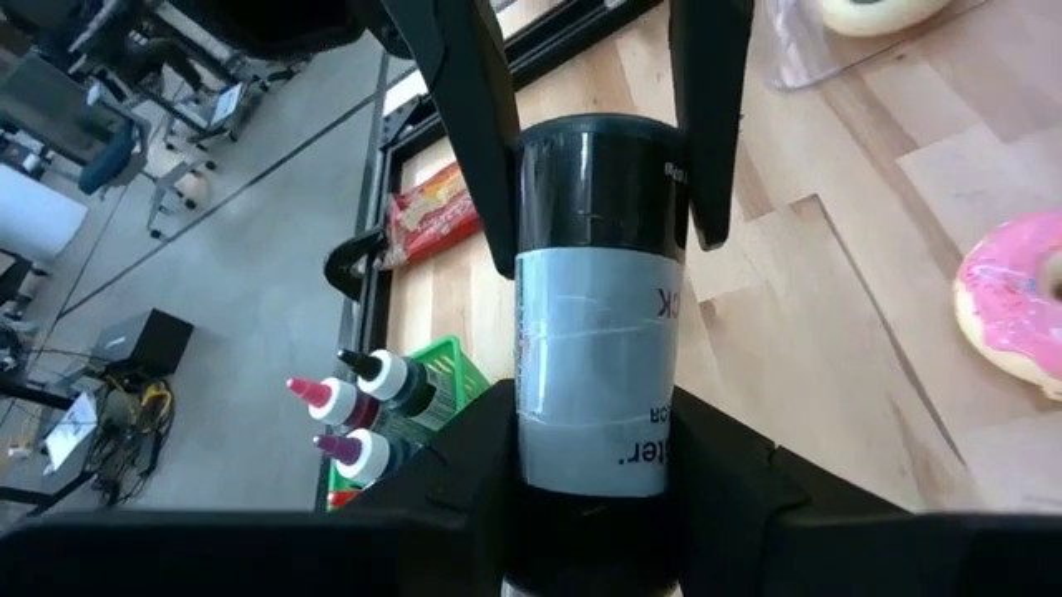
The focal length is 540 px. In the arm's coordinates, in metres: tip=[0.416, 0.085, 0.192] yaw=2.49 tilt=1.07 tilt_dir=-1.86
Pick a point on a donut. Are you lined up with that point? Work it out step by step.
Donut: pixel (1008, 281)
Where the gripper would land if lowered vertically: (585, 397)
Error right in the picture ≈ 0.115 m
Error up in the picture ≈ 0.089 m
Picture right, in the arm's axes = (cos(yaw), sin(yaw)) = (cos(2.49), sin(2.49)) = (-0.795, 0.606)
Picture up, in the arm's axes = (-sin(yaw), cos(yaw)) = (-0.606, -0.795)
Move = error right · picture right + error up · picture up = 0.115 · (-0.795, 0.606) + 0.089 · (-0.606, -0.795) = (-0.145, -0.001) m
New position = tip + move = (0.416, 0.085) + (-0.145, -0.001) = (0.271, 0.084) m
Distance to move = √((-0.145)² + (-0.001)²) = 0.145 m
Lined up (within 0.02 m)? 0.145 ≥ 0.02, so no
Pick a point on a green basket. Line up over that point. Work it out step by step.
Green basket: pixel (443, 357)
Where the gripper would land if lowered vertically: (585, 397)
Error right in the picture ≈ -0.176 m
Error up in the picture ≈ 0.131 m
Picture right, in the arm's axes = (cos(yaw), sin(yaw)) = (cos(2.49), sin(2.49)) = (-0.795, 0.606)
Picture up, in the arm's axes = (-sin(yaw), cos(yaw)) = (-0.606, -0.795)
Move = error right · picture right + error up · picture up = -0.176 · (-0.795, 0.606) + 0.131 · (-0.606, -0.795) = (0.061, -0.211) m
New position = tip + move = (0.416, 0.085) + (0.061, -0.211) = (0.477, -0.126) m
Distance to move = √(0.061² + (-0.211)²) = 0.220 m
Lined up to begin with (within 0.02 m)? 0.220 ≥ 0.02, so no
